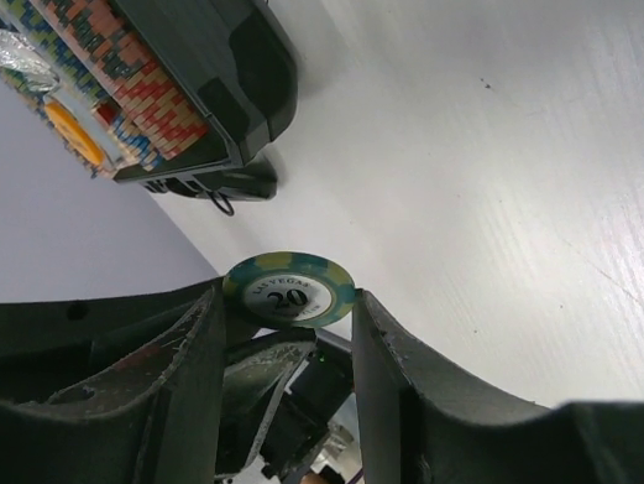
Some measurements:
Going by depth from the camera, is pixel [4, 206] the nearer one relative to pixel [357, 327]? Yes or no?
no

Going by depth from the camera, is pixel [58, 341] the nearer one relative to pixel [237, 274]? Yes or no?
no

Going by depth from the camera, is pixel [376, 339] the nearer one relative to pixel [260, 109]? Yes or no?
yes

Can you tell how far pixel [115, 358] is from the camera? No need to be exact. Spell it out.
sixteen centimetres

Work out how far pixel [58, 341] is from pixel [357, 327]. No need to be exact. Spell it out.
eleven centimetres

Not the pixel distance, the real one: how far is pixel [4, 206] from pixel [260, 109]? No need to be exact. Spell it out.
sixty centimetres

